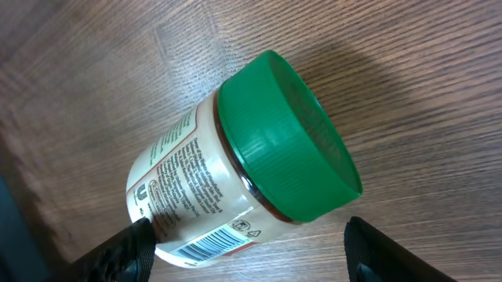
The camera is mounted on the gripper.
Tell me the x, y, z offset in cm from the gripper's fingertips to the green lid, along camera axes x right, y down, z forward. (1.0, -3.5, -2.3)
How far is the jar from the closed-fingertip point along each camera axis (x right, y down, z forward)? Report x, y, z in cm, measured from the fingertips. (-0.1, -2.5, -1.8)
